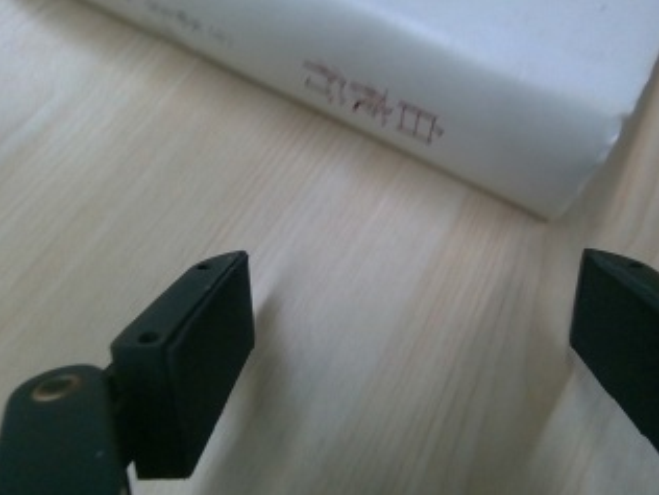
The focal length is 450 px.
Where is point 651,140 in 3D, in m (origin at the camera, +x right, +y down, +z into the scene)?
(0.095, -0.031, 0.125)

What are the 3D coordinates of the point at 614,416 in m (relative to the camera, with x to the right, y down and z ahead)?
(0.064, 0.038, 0.096)

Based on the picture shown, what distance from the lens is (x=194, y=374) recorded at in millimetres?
70

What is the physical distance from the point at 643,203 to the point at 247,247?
0.354ft

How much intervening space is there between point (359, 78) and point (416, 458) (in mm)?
88

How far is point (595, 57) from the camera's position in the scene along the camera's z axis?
0.086m

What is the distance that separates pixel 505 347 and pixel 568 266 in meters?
0.028

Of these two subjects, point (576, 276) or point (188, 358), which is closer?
point (188, 358)

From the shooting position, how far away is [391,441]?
0.098 metres

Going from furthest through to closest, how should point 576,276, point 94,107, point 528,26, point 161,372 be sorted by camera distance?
1. point 94,107
2. point 576,276
3. point 528,26
4. point 161,372

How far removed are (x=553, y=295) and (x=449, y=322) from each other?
0.028 metres

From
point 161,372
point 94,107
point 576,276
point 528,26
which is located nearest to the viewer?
point 161,372

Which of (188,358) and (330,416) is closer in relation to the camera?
(188,358)

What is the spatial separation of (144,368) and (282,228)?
0.206 feet

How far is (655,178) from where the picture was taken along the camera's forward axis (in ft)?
0.392

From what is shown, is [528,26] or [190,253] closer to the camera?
[528,26]

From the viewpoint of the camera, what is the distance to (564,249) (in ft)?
0.371

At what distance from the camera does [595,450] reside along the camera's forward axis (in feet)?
0.308

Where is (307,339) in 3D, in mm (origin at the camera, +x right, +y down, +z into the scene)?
(-5, 22, 109)

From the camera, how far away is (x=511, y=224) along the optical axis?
11.7 centimetres

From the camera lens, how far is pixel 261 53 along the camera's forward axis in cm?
12.3

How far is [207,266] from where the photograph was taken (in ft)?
0.285

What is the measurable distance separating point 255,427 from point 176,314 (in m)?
0.044
